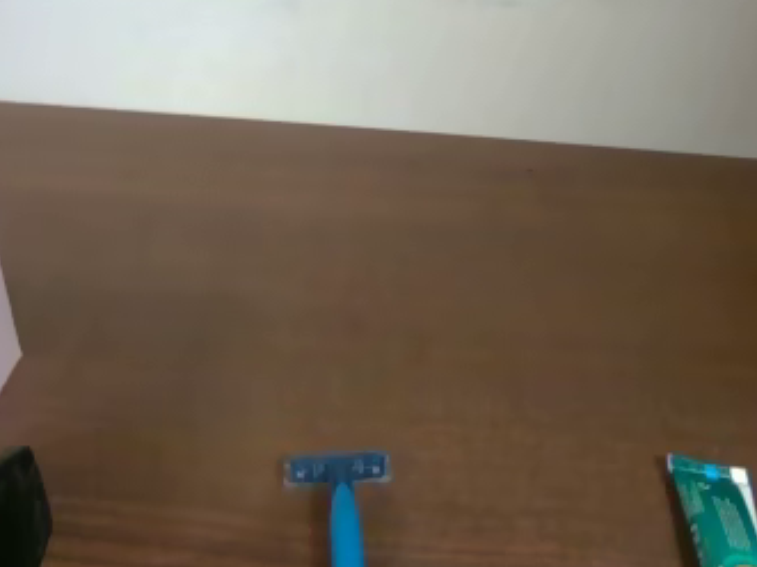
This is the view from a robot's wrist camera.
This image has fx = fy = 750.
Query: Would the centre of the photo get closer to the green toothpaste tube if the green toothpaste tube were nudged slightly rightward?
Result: no
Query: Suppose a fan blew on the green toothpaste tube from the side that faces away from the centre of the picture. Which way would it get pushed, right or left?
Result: left
